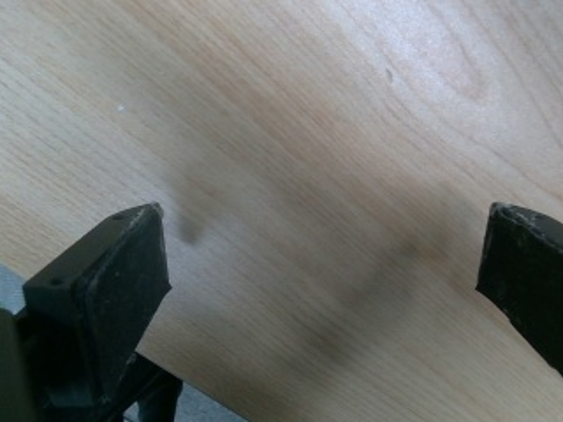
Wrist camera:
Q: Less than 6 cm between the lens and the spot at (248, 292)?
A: no
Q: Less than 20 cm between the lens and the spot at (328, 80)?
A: yes
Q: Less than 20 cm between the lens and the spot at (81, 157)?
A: yes
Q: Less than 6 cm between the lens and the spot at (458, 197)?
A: no
